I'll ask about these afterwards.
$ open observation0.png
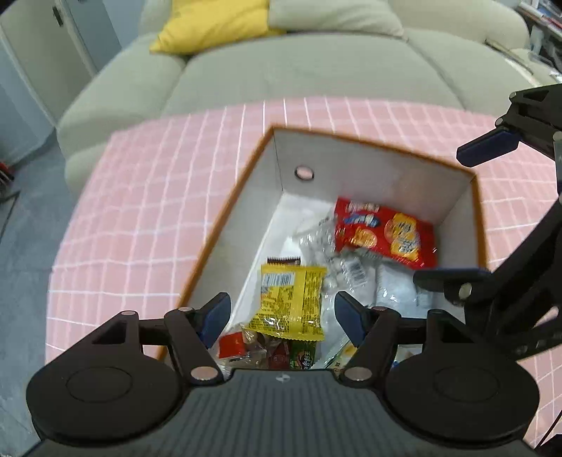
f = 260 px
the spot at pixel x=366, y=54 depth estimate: 0.510 m
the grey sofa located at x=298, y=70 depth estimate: 0.486 m
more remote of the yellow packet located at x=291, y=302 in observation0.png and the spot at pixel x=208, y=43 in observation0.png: The spot at pixel x=208, y=43 in observation0.png
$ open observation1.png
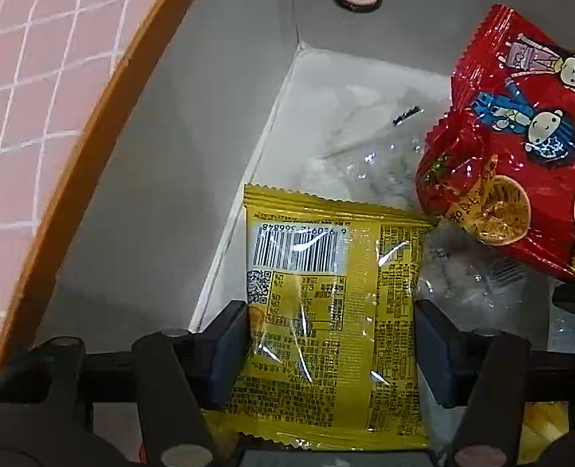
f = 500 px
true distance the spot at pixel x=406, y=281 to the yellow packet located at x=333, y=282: 0.022 m
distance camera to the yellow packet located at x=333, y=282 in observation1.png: 0.148 m
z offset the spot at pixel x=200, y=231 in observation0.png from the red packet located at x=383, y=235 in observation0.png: 0.070 m
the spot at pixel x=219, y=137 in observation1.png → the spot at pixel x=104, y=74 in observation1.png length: 0.110 m
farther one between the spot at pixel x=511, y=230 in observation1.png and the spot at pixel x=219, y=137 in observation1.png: The spot at pixel x=219, y=137 in observation1.png
